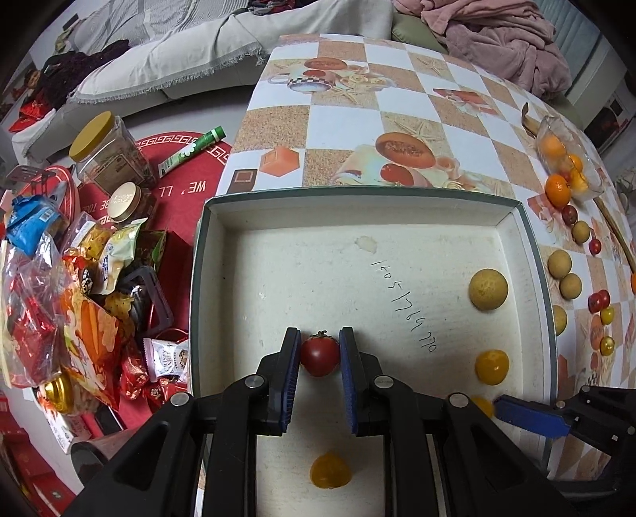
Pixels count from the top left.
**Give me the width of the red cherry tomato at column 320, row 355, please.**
0.020 m

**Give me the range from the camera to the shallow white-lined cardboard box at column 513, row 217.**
0.134 m

